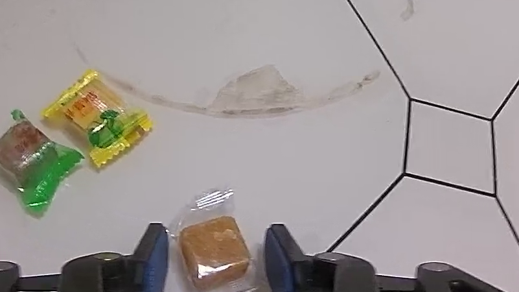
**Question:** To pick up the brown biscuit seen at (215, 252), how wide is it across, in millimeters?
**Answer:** 21 millimeters.

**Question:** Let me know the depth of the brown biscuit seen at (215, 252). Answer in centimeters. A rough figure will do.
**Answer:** 16 centimeters.

